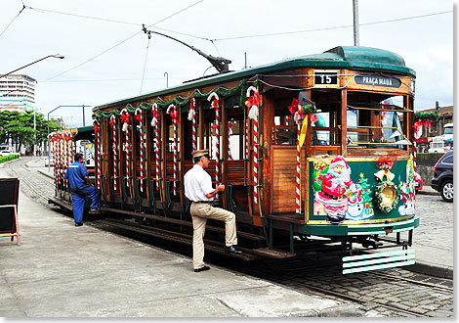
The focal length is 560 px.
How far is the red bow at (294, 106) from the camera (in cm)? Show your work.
Edges: (293, 98), (293, 113)
Actual size ≈ 21.4 cm
Size in pixels = 113 - 98 = 15 px
Distance = focal length × actual size / size in pixels = 560 × 21.4 / 15 = 798.9 cm
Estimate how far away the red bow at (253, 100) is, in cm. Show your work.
Edges: (244, 101), (260, 101)
Actual size ≈ 23.7 cm
Size in pixels = 260 - 244 = 16 px
Distance = focal length × actual size / size in pixels = 560 × 23.7 / 16 = 829.5 cm
